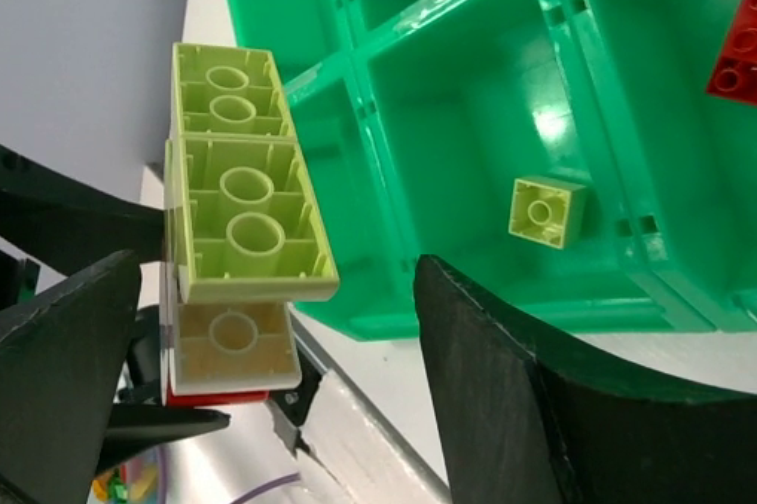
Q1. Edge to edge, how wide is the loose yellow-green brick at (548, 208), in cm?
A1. 3.6 centimetres

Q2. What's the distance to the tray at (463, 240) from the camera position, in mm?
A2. 331 millimetres

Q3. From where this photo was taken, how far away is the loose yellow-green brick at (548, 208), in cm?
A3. 30.8 centimetres

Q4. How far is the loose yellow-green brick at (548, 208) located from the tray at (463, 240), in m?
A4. 0.049 metres

